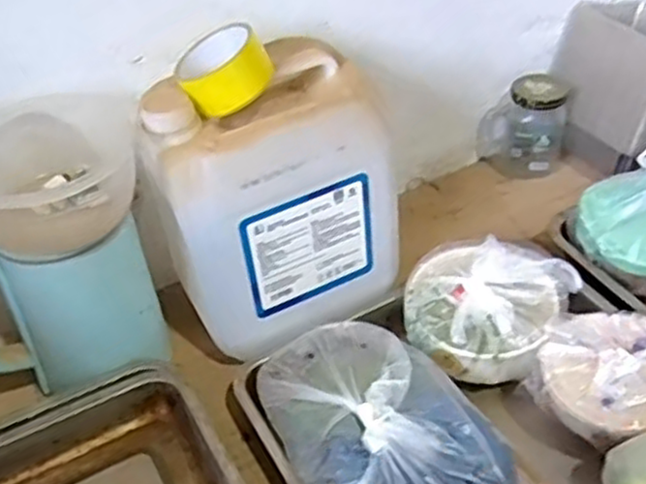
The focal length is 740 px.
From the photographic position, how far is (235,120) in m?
0.72

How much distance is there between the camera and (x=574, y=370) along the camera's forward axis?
2.284ft

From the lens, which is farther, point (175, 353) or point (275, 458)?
point (175, 353)

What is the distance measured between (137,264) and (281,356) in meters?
0.17

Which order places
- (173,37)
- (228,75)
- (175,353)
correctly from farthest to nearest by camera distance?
(175,353), (173,37), (228,75)

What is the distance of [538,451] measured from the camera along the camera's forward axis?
733mm

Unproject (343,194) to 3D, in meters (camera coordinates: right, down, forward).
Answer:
(0.020, -0.047, 0.726)

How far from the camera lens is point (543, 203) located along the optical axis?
3.114 ft

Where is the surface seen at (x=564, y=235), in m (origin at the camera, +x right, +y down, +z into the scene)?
(0.279, -0.007, 0.874)

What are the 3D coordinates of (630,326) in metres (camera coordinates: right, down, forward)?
(0.291, 0.080, 0.717)

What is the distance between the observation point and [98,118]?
737 mm

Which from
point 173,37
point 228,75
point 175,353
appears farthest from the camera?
point 175,353

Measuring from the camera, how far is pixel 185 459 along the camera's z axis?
27.63 inches

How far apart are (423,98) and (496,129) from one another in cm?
12.9

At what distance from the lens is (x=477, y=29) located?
929 millimetres

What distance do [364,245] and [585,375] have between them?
0.25 metres

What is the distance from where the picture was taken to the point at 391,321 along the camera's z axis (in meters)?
0.83

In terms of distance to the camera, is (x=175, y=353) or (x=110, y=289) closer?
(x=110, y=289)

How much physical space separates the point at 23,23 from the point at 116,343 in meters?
0.33

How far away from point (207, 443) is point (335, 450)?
11.6 cm

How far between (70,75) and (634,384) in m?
0.60

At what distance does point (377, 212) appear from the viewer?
0.76 metres

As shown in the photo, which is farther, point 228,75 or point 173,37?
point 173,37
